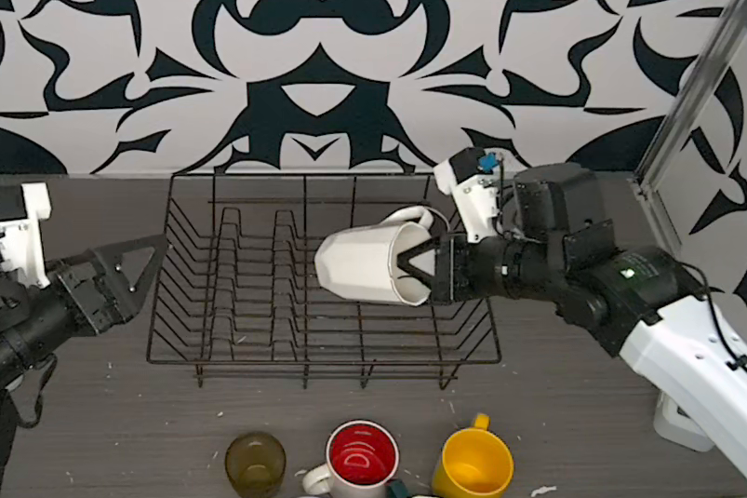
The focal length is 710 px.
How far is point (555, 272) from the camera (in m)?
0.579
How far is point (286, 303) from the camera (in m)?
0.999
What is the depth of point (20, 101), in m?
1.163
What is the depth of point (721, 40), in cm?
104.1
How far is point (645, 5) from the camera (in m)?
1.029
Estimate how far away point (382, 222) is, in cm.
78.2
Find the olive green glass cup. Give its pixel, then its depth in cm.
(255, 464), 89.2 cm
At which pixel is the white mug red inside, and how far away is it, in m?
(363, 455), 0.897 m
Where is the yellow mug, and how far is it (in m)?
(474, 464), 0.882 m
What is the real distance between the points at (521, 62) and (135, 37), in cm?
60.3
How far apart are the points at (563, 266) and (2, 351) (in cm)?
46.1
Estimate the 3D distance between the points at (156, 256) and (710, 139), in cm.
95.8
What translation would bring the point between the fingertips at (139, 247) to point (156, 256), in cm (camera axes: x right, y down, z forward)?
2.6, 0.8, -4.9
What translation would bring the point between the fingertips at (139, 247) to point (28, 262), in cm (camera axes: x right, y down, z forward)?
-7.8, 1.4, -7.8
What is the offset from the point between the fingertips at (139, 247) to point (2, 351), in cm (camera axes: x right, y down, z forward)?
-8.6, 8.4, -11.3
